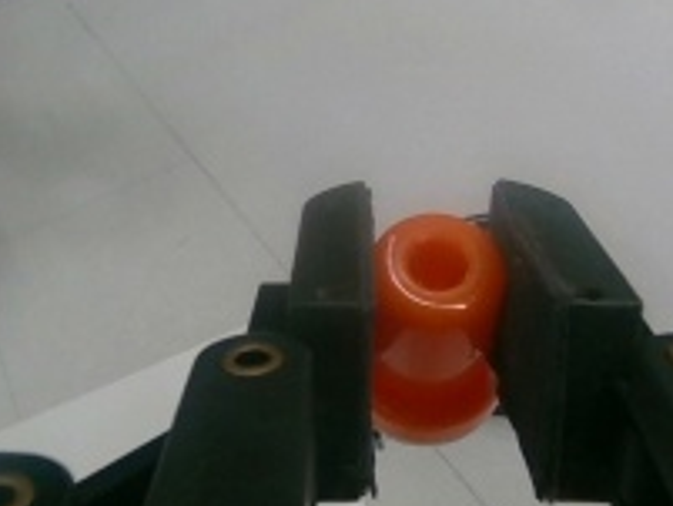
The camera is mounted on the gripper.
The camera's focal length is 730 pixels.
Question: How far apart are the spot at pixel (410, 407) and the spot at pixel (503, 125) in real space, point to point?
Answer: approx 21.7 centimeters

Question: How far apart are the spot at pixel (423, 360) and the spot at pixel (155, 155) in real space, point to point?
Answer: approx 23.7 centimeters

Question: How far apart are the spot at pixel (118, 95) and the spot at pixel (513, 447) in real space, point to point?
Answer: approx 24.9 centimeters

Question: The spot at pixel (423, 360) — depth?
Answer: Approximately 9.3 centimeters.

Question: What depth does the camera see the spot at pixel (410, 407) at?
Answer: About 9.5 centimeters from the camera.

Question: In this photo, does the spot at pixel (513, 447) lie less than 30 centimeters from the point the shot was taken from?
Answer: Yes.

